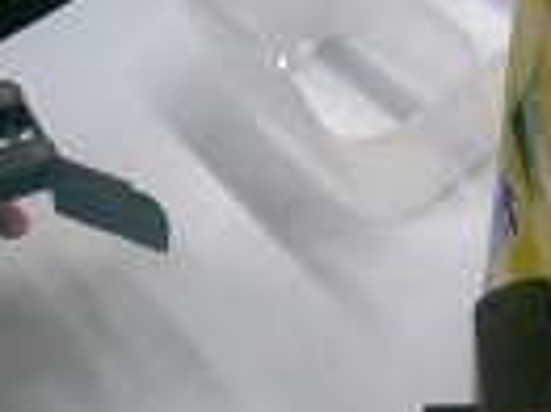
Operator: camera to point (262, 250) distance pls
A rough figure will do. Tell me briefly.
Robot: Roughly 38 centimetres from the viewpoint.
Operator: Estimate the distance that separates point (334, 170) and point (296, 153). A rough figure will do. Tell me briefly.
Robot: It's about 5 centimetres.
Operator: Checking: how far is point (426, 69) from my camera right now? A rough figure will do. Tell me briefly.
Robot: Somewhere near 39 centimetres.
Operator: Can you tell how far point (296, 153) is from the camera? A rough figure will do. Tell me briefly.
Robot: 41 centimetres or so.
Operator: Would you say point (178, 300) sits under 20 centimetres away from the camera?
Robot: Nope
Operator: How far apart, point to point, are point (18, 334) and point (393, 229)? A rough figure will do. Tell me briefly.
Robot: It's about 16 centimetres.
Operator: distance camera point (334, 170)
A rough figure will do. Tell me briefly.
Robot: Somewhere near 37 centimetres.
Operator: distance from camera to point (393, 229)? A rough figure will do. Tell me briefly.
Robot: Somewhere near 36 centimetres.
